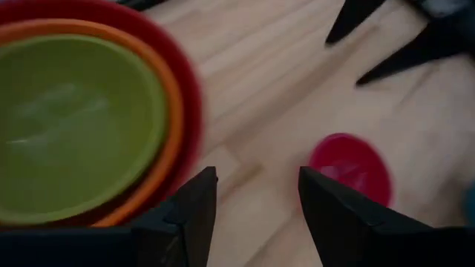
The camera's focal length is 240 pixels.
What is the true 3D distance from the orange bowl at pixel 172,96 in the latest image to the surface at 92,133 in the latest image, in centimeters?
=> 10.0
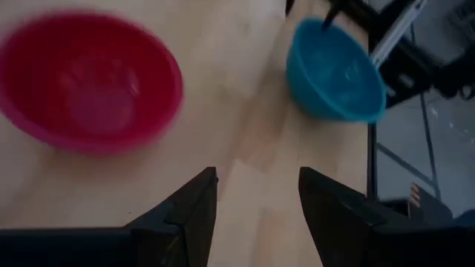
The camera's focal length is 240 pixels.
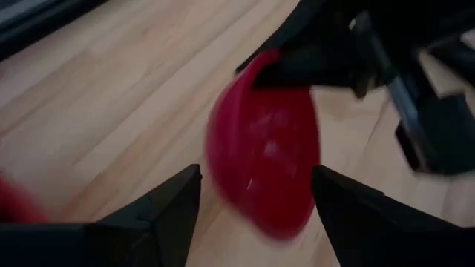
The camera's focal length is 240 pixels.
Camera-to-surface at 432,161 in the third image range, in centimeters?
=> 10.7
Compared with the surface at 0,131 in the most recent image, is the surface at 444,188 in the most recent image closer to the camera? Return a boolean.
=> false
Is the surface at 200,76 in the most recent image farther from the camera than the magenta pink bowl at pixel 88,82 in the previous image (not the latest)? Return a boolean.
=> true
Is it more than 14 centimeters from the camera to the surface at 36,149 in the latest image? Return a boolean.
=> true
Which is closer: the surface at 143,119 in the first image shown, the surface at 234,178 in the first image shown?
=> surface at 143,119 in the first image shown
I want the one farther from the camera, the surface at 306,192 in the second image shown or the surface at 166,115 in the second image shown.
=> surface at 166,115 in the second image shown
